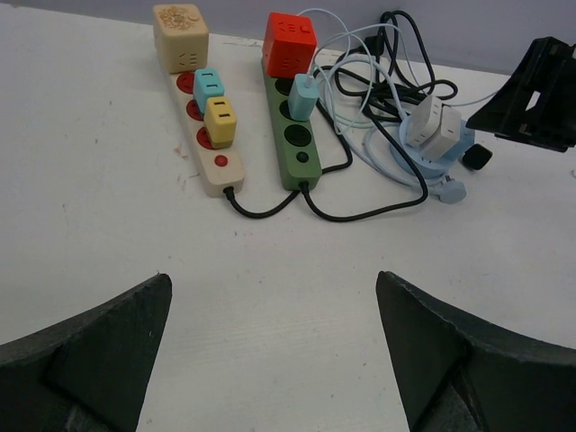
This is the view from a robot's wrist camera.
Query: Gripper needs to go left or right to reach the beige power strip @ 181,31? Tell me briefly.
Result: My answer: left.
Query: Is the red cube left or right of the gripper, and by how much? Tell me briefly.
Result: 0.5 cm right, roughly.
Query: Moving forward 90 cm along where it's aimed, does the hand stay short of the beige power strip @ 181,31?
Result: no
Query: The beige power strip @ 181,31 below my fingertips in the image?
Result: No.
